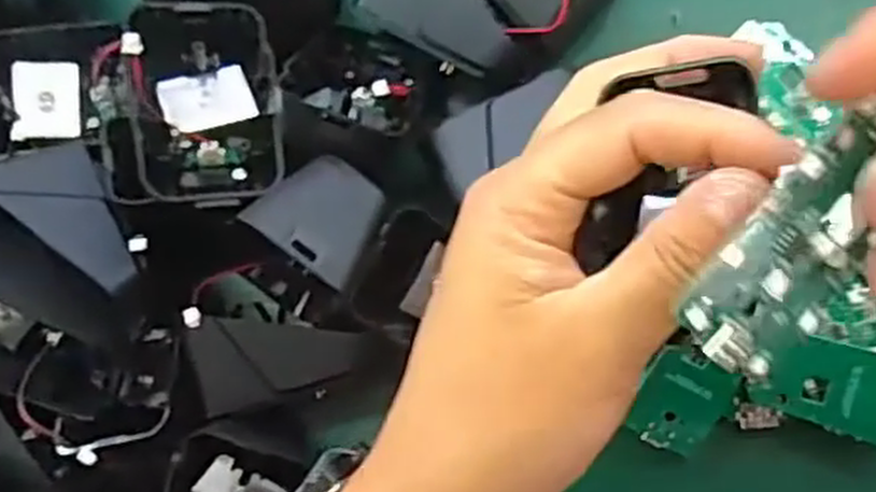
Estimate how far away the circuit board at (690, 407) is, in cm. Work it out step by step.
Opposite edges: (710, 362), (652, 448)
Actual span ≈ 3.8 cm
Span in pixels = √((710 − 652)² + (448 − 362)²) = 104 px
Focal length ≈ 860 px
Depth = focal length × actual span ÷ span in pixels = 860 × 3.8 ÷ 104 = 31.4 cm
